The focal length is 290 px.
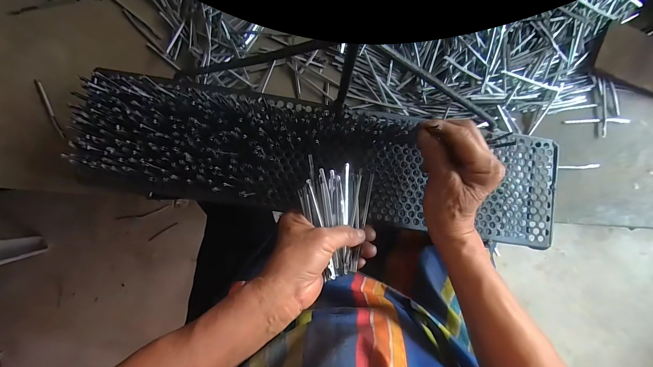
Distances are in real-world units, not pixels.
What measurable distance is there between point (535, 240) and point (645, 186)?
26.8 cm

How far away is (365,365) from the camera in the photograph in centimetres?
25.8

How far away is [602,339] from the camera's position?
0.957 meters

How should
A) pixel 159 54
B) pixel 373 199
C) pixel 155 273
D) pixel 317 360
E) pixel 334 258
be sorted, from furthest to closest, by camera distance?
pixel 155 273 → pixel 159 54 → pixel 373 199 → pixel 334 258 → pixel 317 360

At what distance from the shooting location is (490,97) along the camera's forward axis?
446mm

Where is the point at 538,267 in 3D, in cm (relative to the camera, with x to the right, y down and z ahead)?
(70.9, 28.2, 96.8)

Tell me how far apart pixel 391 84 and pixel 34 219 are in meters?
1.113

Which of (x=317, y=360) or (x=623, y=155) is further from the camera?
(x=623, y=155)

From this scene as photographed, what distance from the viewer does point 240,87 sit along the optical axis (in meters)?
0.451

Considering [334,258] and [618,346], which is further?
[618,346]

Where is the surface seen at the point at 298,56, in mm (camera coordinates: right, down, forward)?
(-45, -201, 459)

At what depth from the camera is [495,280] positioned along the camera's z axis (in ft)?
0.935

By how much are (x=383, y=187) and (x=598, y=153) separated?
15.03 inches

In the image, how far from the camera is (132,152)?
0.324 meters

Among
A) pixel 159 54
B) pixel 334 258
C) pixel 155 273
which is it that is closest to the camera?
pixel 334 258

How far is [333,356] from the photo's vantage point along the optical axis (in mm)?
251

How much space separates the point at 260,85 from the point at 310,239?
0.292 metres

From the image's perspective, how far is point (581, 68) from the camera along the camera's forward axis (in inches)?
18.25

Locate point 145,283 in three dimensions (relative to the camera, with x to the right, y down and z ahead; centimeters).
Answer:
(-56.2, 31.1, 89.4)

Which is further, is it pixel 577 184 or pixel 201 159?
pixel 577 184

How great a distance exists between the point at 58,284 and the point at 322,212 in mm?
1065

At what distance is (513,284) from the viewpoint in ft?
3.176

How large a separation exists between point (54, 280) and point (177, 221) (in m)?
0.413
